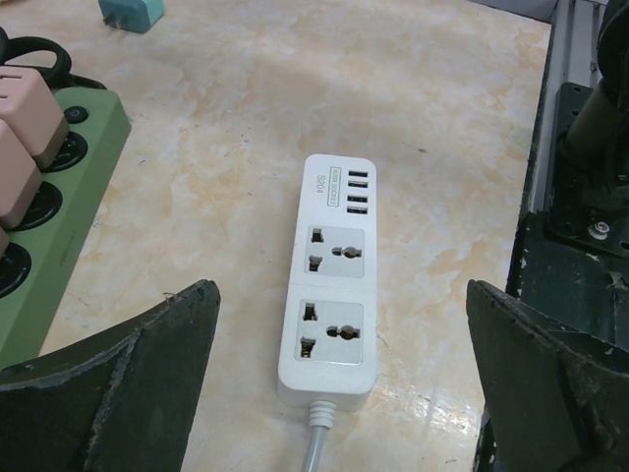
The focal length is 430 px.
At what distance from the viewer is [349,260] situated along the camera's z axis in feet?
0.795

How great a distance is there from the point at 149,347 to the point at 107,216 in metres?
0.217

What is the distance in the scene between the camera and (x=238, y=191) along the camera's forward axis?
307 mm

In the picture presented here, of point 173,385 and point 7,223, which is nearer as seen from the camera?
point 173,385

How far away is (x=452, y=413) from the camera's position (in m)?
0.225

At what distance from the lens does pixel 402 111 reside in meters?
0.370

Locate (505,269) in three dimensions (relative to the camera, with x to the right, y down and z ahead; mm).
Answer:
(130, 23, 279)

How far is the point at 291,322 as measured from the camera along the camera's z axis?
0.719 feet

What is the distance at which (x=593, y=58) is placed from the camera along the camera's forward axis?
0.439 metres

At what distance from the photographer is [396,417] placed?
223mm

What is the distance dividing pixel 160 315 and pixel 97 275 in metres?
0.178

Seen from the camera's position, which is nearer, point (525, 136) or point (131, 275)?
point (131, 275)

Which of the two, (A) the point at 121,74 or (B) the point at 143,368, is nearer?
(B) the point at 143,368

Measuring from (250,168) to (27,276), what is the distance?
0.154 meters

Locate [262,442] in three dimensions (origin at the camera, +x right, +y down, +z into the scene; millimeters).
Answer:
(-26, 103, 214)

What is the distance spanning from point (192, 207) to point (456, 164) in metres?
0.205

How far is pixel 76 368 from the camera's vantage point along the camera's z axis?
0.078 metres
